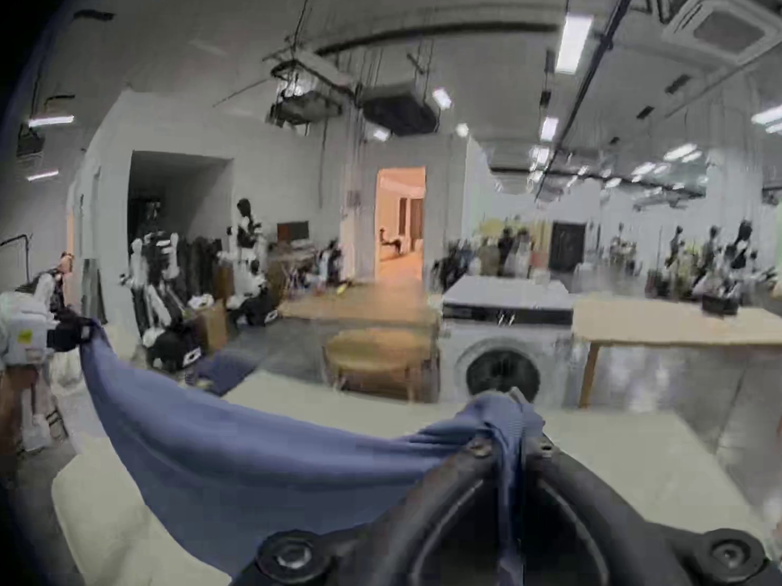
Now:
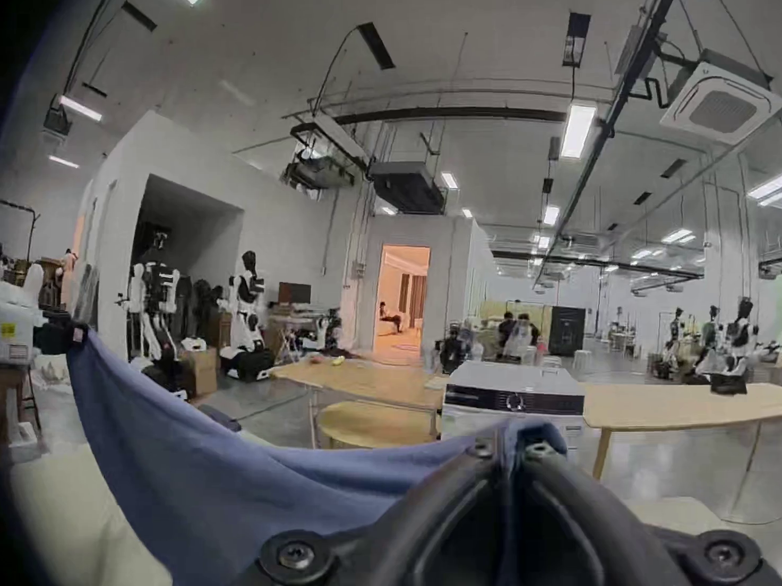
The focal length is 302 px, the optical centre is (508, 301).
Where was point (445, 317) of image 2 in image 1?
[444, 237]
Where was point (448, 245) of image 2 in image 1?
[444, 165]
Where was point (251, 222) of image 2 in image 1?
[242, 169]
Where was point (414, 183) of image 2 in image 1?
[404, 105]
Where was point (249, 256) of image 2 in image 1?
[244, 203]
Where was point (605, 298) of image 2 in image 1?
[607, 213]
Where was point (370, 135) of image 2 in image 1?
[355, 62]
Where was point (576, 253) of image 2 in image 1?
[577, 168]
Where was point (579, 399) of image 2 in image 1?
[570, 313]
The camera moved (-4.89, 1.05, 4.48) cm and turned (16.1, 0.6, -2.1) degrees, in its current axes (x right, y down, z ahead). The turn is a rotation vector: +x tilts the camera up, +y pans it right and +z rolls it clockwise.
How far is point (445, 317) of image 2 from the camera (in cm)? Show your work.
Same point in image 1: (444, 237)
Lens distortion: small
Corrected for the turn = (444, 237) rotated by (-16.1, -0.6, 2.1) degrees = (443, 320)
Parallax in y = 320 - 317 = 3 px, too small to triangulate
Estimated depth ≈ 616.4 cm
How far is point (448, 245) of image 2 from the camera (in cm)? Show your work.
Same point in image 1: (444, 165)
Lens distortion: too large to triangulate
Estimated depth ≈ 623.4 cm
